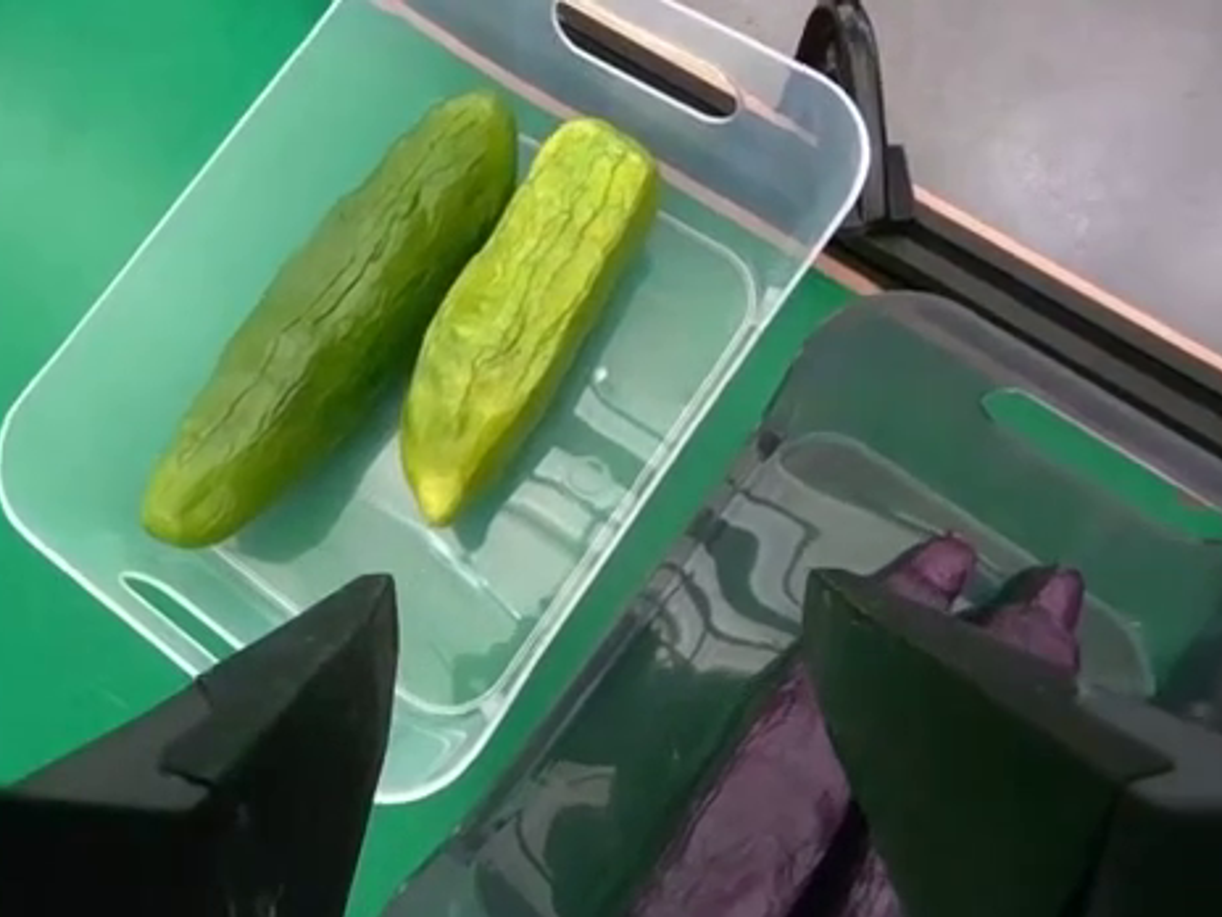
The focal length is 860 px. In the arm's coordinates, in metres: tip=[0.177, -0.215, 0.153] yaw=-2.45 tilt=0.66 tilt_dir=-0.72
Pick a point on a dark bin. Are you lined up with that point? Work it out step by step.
Dark bin: at (1141, 459)
Going straight down, the gripper lands at: (604, 677)
Error right in the image ≈ 0.115 m
Error up in the image ≈ 0.039 m
Image right, in the arm's axes = (cos(yaw), sin(yaw)) = (cos(-2.45), sin(-2.45)) = (-0.770, -0.638)
Image up, in the arm's axes = (-sin(yaw), cos(yaw)) = (0.638, -0.770)
Move = error right · image right + error up · image up = 0.115 · (-0.770, -0.638) + 0.039 · (0.638, -0.770) = (-0.064, -0.103) m
Goal = tip + move = (0.177, -0.215) + (-0.064, -0.103) = (0.113, -0.318) m
Length of the move = √((-0.064)² + (-0.103)²) = 0.121 m
Lined up (within 0.02 m)? 0.121 ≥ 0.02, so no
